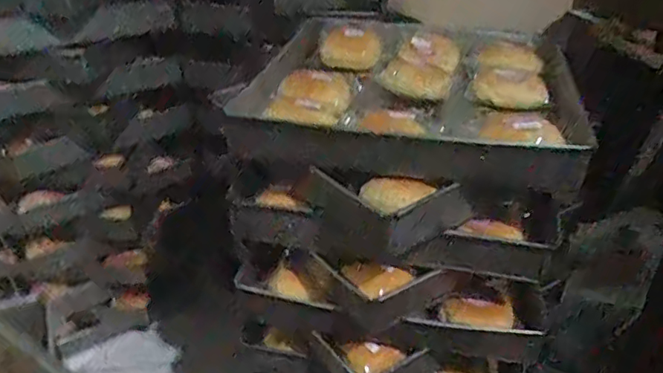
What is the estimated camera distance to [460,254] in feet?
2.138

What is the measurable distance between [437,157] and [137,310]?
94.0cm

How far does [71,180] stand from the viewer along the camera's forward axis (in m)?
1.133

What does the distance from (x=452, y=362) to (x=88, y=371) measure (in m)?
0.881

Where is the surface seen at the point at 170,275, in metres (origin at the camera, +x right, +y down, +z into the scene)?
(-0.372, 0.205, 1.291)

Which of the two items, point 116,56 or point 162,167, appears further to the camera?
point 162,167

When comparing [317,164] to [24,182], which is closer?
[317,164]

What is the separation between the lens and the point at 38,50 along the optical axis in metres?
0.989

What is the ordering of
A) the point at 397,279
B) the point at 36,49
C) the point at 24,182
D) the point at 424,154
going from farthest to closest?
the point at 24,182, the point at 36,49, the point at 397,279, the point at 424,154

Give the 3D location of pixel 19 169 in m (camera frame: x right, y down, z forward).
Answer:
(-0.605, -0.034, 1.084)

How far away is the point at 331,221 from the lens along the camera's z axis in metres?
0.686

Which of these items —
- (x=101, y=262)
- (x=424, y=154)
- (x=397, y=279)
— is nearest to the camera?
(x=424, y=154)

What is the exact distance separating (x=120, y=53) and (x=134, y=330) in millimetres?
645

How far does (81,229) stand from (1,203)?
160 millimetres

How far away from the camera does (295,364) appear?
81.2cm

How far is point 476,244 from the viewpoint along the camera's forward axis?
0.636 meters

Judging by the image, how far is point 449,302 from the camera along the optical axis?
27.73 inches

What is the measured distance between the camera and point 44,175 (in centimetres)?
111.0

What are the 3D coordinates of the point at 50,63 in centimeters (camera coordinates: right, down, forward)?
(-50.7, -22.2, 100.6)

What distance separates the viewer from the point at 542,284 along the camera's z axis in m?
0.648

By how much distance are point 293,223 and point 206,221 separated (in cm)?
59.4

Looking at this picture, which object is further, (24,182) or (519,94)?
(24,182)

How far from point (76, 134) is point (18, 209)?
203 mm
